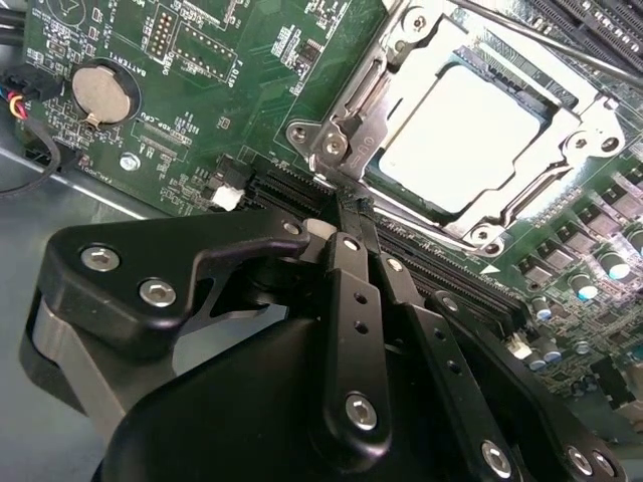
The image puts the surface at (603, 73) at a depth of 5 inches.
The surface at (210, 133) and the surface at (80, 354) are 4 inches apart.
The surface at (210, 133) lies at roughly 6 inches from the camera.
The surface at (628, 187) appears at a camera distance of 6 inches.
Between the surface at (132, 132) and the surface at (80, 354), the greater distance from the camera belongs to the surface at (132, 132).
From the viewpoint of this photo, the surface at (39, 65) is 5 inches away.
